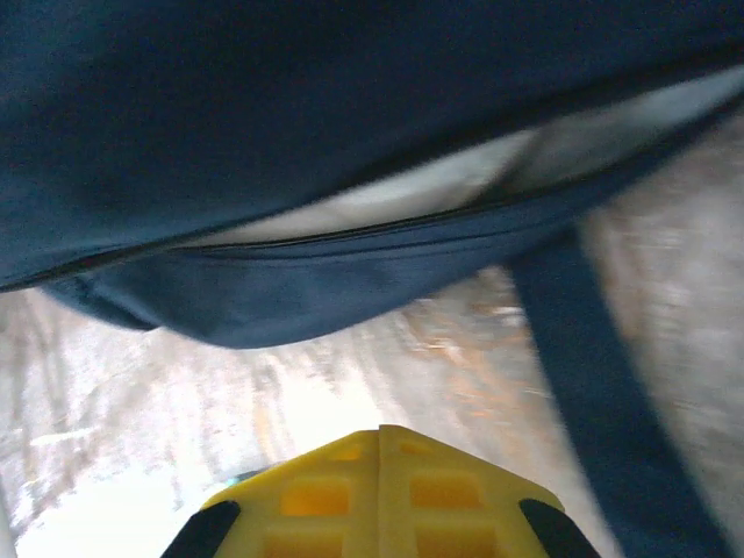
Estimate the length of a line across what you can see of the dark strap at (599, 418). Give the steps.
Actual size ≈ 2.2 cm
Edges: (569, 433), (645, 396)
Size in the image = √((645 - 569)² + (433 - 396)²) = 85 px
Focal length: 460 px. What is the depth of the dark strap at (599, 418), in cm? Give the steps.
Distance = focal length × actual size / size in the image = 460 × 2.2 / 85 = 11.9 cm
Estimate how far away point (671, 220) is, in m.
0.122
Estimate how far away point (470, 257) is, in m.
0.127
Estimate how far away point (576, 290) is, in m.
0.132
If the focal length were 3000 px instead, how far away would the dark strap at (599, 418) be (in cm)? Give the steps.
Distance = focal length × actual size / size in the image = 3000 × 2.2 / 85 = 77.6 cm
